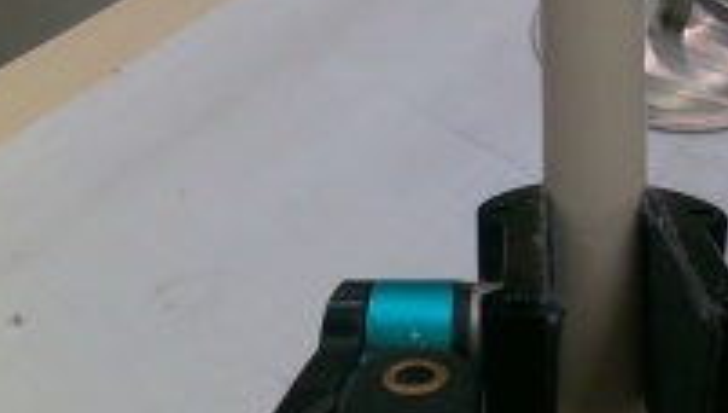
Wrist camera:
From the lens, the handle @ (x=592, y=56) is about 84 millimetres away.
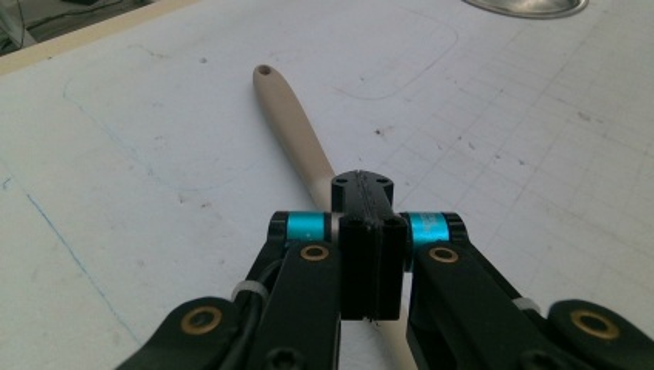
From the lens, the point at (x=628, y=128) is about 224 millimetres away.
